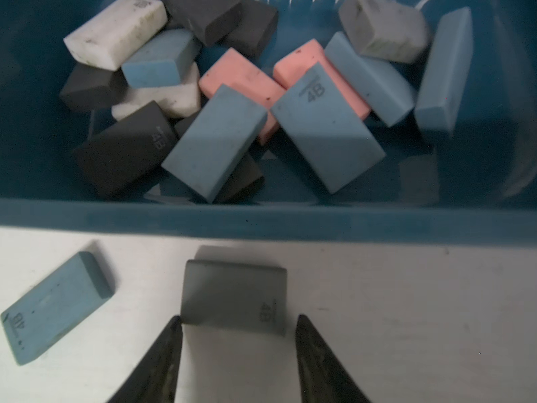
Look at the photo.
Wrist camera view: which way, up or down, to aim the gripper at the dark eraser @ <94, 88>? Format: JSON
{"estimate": "up"}
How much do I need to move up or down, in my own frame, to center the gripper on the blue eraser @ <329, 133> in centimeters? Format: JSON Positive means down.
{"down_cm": -7.0}
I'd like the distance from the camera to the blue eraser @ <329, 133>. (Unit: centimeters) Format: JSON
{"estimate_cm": 8.9}
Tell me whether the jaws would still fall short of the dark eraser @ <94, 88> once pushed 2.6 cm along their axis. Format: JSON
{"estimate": true}
